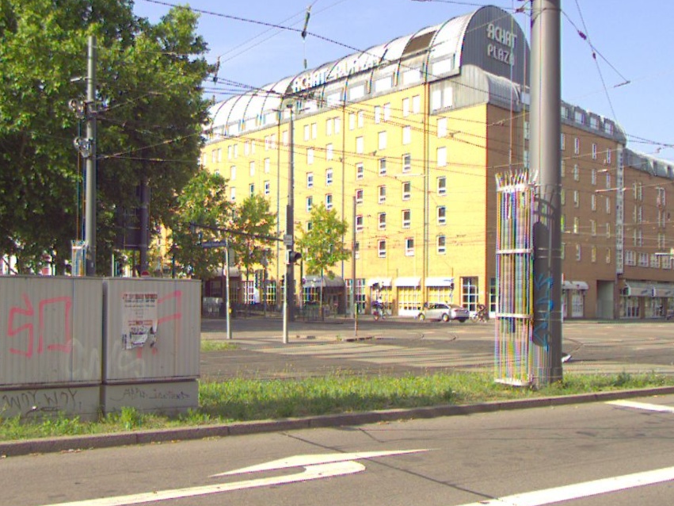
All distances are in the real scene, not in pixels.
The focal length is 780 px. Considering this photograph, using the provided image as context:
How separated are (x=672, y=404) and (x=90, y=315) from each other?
24.5ft

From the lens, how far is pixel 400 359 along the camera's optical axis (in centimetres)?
1866

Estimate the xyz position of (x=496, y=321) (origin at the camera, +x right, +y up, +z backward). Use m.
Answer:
(2.31, -1.00, -12.14)

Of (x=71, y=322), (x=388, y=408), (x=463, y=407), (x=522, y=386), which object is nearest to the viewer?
(x=71, y=322)

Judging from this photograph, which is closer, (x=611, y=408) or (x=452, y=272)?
(x=611, y=408)

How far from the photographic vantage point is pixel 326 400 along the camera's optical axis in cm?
940

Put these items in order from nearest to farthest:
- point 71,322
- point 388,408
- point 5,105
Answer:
point 71,322, point 388,408, point 5,105

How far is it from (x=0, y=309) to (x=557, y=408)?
6659 millimetres

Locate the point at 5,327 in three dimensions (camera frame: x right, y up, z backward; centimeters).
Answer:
(-325, -70, -723)

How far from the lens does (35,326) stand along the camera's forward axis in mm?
7442

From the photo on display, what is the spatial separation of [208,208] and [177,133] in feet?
63.0

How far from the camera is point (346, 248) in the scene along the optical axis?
72.5 meters

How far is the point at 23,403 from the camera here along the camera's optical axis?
734 centimetres

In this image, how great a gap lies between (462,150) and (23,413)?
7220cm

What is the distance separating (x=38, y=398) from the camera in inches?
292

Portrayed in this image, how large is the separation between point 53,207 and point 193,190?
22.3 metres

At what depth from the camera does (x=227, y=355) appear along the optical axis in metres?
18.3

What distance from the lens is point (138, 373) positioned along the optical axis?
8.12m

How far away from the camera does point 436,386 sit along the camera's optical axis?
12.0m

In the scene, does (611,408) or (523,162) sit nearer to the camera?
(611,408)

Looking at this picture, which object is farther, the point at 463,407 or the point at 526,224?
the point at 526,224

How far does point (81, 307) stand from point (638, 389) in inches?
328

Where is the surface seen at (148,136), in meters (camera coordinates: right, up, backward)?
(-9.17, 5.43, -37.16)
